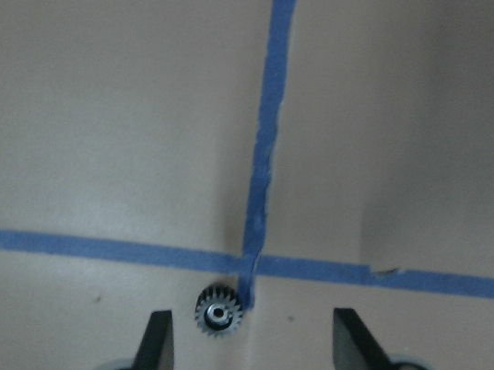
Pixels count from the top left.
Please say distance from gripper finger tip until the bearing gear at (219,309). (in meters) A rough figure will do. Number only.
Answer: 0.04
